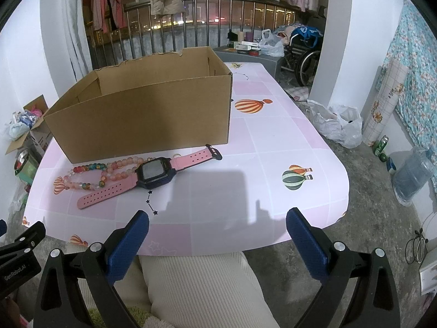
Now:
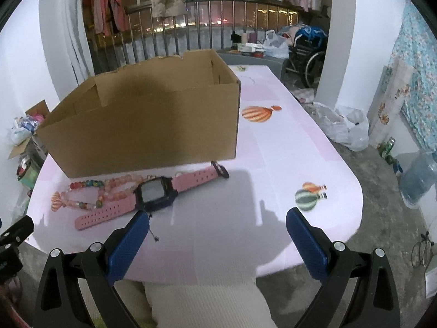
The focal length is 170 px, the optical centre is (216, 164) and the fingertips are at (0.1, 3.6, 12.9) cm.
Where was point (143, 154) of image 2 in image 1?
[144, 138]
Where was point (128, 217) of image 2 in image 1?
[128, 197]
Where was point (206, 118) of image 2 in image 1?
[202, 105]
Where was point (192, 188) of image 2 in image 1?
[188, 167]
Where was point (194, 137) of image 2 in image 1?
[190, 122]
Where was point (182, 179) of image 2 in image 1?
[179, 159]
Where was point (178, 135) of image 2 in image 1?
[177, 120]
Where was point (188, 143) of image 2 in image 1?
[185, 128]
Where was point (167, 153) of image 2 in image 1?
[165, 137]
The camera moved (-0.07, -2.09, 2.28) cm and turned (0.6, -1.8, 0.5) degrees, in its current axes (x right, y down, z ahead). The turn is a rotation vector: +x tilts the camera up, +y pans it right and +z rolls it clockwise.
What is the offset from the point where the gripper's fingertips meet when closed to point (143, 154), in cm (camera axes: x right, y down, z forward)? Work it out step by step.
Match in image 1: (144, 138)
Lens distortion: too large to triangulate
Estimated depth: about 20.5 cm
Right of the camera: about -9.4 cm
Down from the camera: about -1.3 cm
Offset = (right, down, depth) - fingertips = (-9.4, -1.3, 20.5) - (0.1, 3.6, 12.9) = (-9.5, -4.9, 7.6) cm
Between the fingers? no
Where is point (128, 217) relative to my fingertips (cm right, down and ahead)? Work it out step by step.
Match in image 1: (128, 197)
Lens distortion: too large to triangulate
Estimated depth: about 18.0 cm
Right of the camera: about -10.7 cm
Down from the camera: about 6.4 cm
Offset = (right, down, depth) - fingertips = (-10.7, 6.4, 18.0) - (0.1, 3.6, 12.9) = (-10.8, 2.8, 5.1) cm
Between the fingers? no
